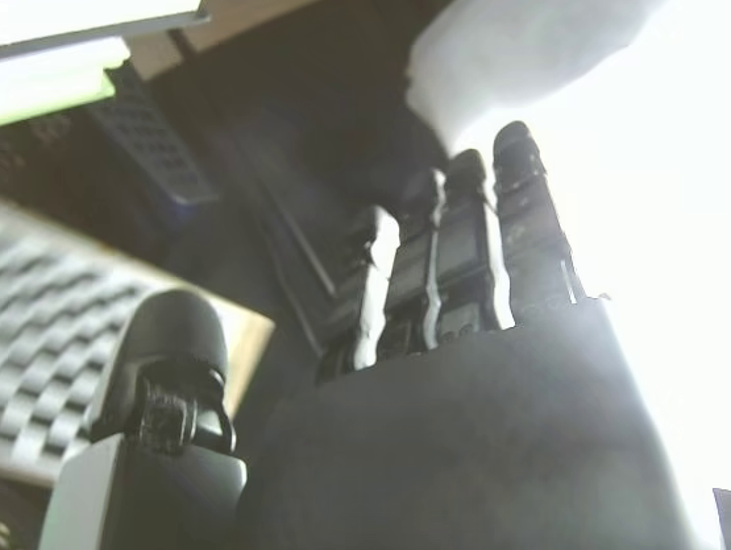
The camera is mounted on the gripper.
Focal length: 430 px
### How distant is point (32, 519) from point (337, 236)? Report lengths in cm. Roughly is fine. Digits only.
90

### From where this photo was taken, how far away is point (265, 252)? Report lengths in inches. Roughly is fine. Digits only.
35

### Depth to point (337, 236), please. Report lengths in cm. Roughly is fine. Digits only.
93

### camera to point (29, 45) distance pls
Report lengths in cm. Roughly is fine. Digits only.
17

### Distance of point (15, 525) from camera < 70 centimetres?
No

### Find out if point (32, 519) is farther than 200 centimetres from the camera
No

